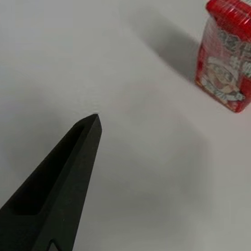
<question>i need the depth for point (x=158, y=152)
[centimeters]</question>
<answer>Somewhere near 22.9 cm.</answer>
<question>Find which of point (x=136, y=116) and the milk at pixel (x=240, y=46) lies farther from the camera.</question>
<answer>Point (x=136, y=116), I'd say.</answer>
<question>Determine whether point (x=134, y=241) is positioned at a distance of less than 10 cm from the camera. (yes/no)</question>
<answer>No.</answer>
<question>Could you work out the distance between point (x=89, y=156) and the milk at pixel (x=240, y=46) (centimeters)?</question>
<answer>11.5 cm</answer>
